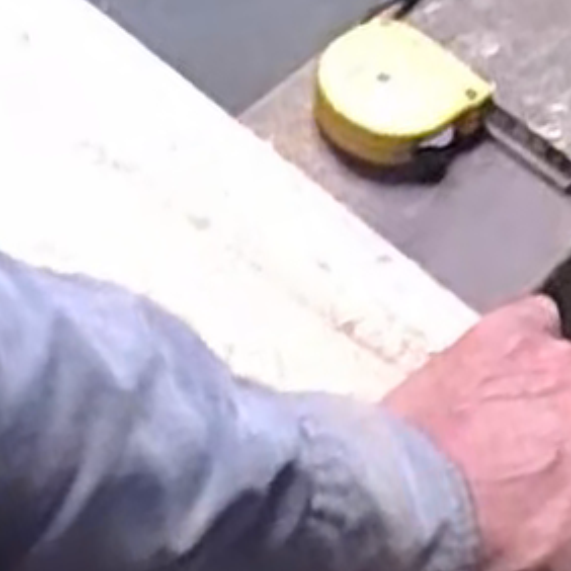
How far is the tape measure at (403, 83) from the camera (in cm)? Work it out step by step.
Opposite edges: (312, 92), (494, 93)
Physical size: about 6.9 cm
Size in pixels = sqrt((494 - 312)^2 + (93 - 92)^2) = 182 px
Focal length: about 1520 px
Distance from the camera = focal length * physical size / size in pixels = 1520 * 6.9 / 182 = 57.6 cm
